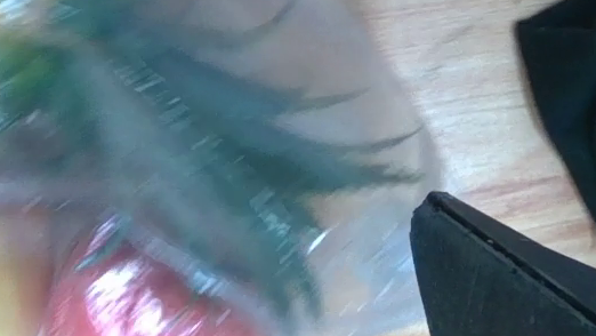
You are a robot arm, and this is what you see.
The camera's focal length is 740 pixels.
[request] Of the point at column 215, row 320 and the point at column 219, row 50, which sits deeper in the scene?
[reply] The point at column 219, row 50.
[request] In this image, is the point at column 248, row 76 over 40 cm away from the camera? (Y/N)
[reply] N.
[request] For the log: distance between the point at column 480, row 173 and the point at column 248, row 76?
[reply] 8.5 cm.
